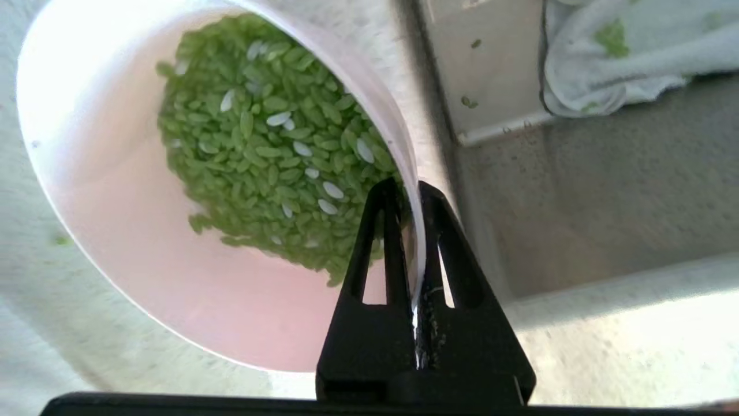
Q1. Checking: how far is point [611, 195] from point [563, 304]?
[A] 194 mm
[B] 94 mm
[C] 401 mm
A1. [B]

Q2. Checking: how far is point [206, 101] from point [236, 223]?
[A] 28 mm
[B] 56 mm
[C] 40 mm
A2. [B]

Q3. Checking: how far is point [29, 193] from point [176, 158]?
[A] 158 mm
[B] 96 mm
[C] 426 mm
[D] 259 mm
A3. [B]

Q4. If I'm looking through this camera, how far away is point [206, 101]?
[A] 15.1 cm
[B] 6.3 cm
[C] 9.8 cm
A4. [A]

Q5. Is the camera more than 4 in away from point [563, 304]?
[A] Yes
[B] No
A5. [A]

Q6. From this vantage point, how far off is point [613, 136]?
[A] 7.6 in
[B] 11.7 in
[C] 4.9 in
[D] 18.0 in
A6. [B]

